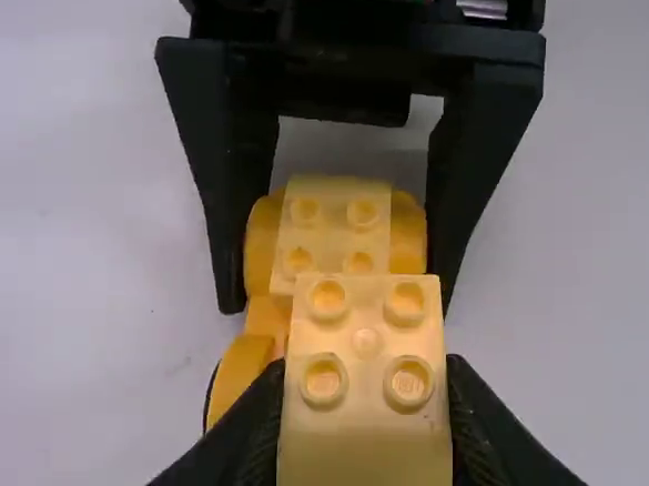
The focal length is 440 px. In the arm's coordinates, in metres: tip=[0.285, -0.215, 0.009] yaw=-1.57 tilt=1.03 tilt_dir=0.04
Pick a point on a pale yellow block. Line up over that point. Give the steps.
Pale yellow block: at (366, 431)
Where the gripper would land: (366, 381)
Offset right in the picture ≈ 0.000 m
Offset up in the picture ≈ -0.012 m
Picture right, in the arm's axes = (cos(yaw), sin(yaw)) = (cos(-1.57), sin(-1.57)) = (0.001, -1.000)
Picture up, in the arm's axes = (-sin(yaw), cos(yaw)) = (1.000, 0.001)
Move = offset right × picture right + offset up × picture up = 0.000 × (0.001, -1.000) + (-0.012) × (1.000, 0.001) = (-0.012, 0.000) m
Target = tip + move = (0.285, -0.215) + (-0.012, 0.000) = (0.273, -0.215) m
Distance to move = √((-0.012)² + 0.000²) = 0.012 m
Lined up already (within 0.02 m)? 0.012 < 0.02, so yes
